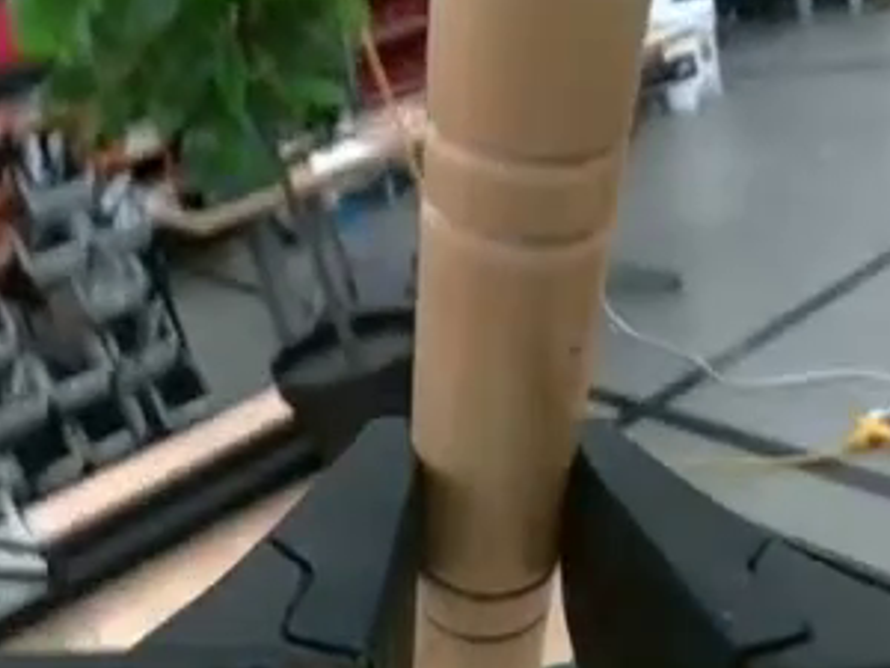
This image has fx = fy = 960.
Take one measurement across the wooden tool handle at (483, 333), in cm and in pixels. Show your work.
True size ≈ 1.7 cm
Opposite edges: (415, 329), (595, 341)
Size in the image = √((595 - 415)² + (341 - 329)²) = 180 px
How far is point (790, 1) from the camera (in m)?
6.056
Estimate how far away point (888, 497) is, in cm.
183.2
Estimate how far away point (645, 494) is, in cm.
8.3
